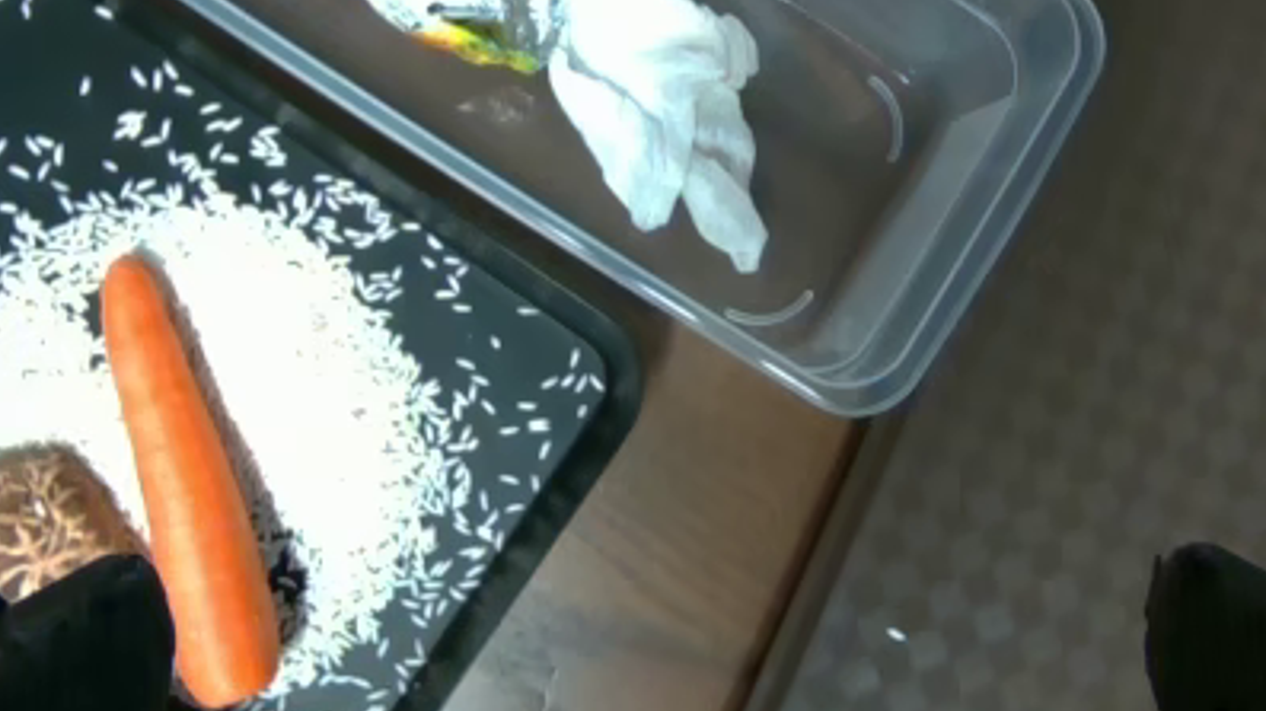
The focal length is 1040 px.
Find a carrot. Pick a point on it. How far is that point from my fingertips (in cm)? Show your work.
Where the fingertips would meet: pixel (652, 603), depth: about 9.5 cm
Carrot: pixel (202, 540), depth: about 31.2 cm
Forward = object depth - fingertip depth = 31.2 - 9.5 = 21.7 cm
Right of the fingertips: about -13.8 cm
Down from the fingertips: about 5.8 cm
Straight-line distance = sqrt(forward^2 + right^2 + down^2) = sqrt(21.7^2 + (-13.8)^2 + 5.8^2) = 26.4 cm
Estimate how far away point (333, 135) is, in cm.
35.0
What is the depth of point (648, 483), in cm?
34.8
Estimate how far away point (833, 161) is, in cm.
36.5
